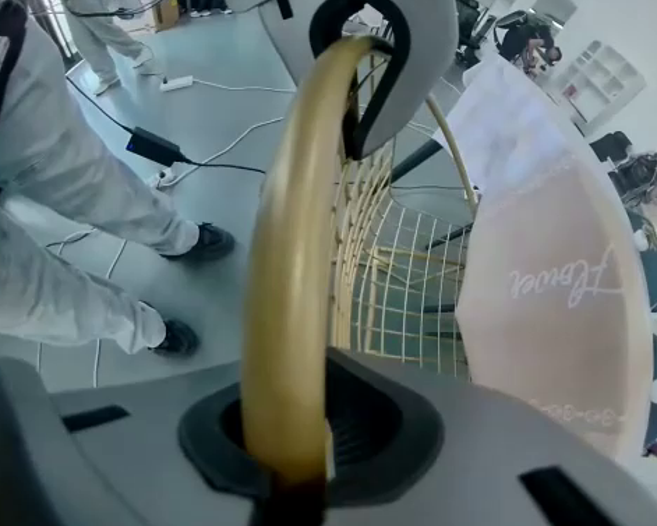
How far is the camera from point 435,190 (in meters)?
1.202

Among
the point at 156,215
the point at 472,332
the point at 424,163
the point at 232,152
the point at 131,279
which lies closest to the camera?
the point at 472,332

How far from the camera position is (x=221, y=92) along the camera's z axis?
3.411ft

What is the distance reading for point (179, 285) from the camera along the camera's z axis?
69.3cm

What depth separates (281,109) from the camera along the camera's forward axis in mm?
1087

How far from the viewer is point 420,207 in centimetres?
113.5

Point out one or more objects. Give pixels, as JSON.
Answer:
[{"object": "wire seat", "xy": [416, 272]}]

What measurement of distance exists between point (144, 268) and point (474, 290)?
1.035 m

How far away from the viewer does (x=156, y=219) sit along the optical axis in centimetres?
48.5

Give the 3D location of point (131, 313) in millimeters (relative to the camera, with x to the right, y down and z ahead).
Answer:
(-542, 149, 447)

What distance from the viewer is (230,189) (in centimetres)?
85.0

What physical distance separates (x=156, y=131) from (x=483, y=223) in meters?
1.530

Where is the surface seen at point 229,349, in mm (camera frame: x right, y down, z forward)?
(-349, 312, 682)

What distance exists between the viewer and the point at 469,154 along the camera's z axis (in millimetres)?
423

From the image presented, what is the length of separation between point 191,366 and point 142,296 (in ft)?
1.073

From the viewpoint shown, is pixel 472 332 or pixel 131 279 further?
pixel 131 279

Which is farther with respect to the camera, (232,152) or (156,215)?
(232,152)

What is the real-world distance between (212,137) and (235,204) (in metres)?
0.481
